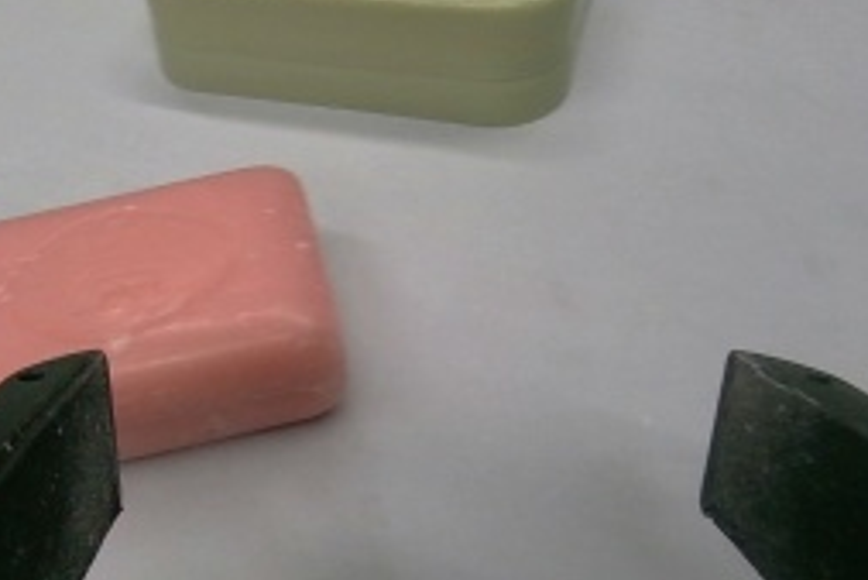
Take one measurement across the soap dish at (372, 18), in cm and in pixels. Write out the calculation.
Actual size ≈ 11.5 cm
Edges: (156, 39), (574, 39)
Apparent size = 574 − 156 = 418 px
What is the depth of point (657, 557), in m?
0.13
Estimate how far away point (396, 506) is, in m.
0.14
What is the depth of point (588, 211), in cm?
17.8
